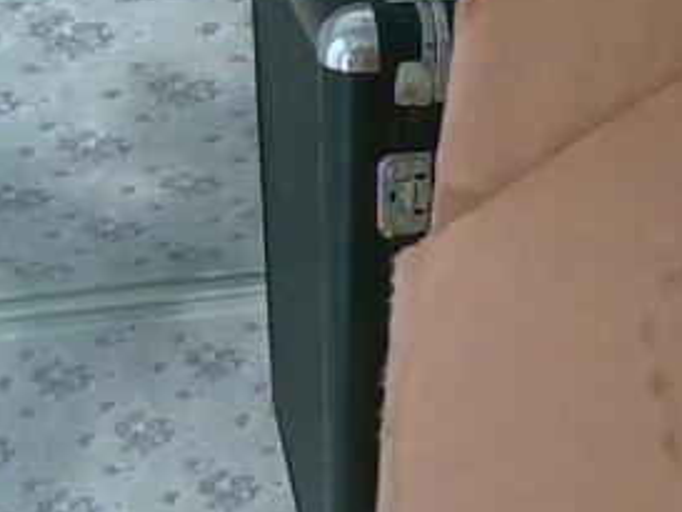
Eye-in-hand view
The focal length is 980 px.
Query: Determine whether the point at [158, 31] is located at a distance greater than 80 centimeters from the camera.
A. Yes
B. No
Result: B
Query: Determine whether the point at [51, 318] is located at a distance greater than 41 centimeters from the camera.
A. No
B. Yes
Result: B
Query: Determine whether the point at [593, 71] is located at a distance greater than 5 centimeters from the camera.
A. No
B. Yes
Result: B
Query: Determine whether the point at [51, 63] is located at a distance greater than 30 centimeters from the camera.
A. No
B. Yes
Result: B
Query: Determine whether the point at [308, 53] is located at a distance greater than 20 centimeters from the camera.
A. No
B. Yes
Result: B
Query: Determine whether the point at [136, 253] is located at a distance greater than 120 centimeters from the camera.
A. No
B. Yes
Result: A
